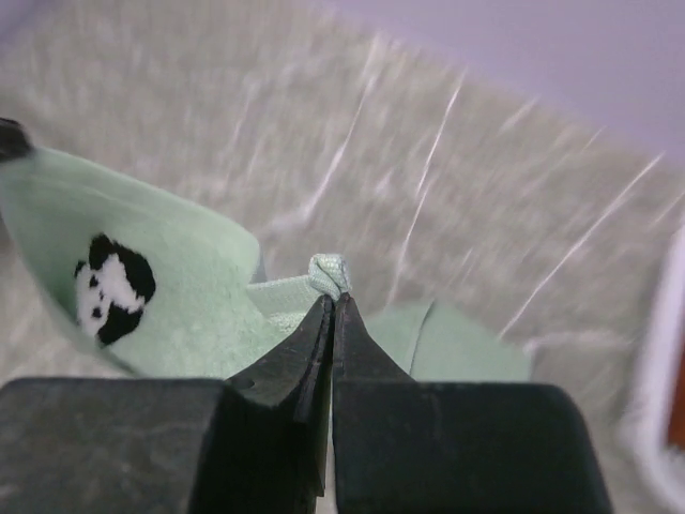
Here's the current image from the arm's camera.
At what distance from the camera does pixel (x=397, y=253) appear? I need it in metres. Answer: 0.440
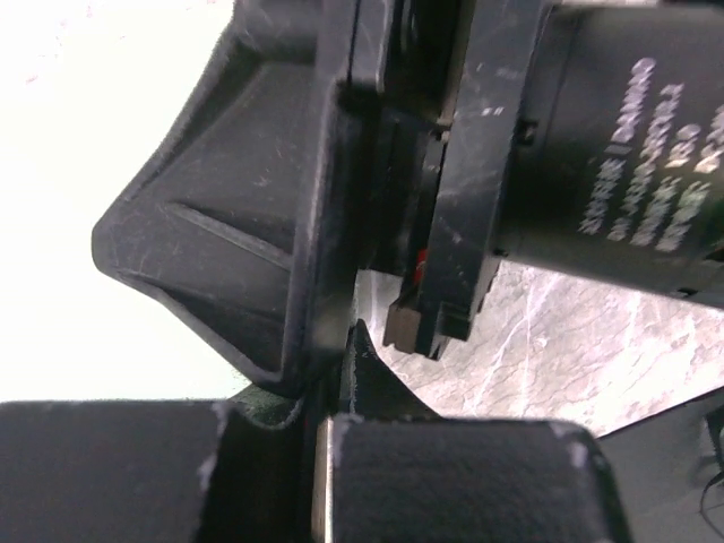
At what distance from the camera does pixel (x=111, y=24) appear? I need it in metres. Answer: 0.150
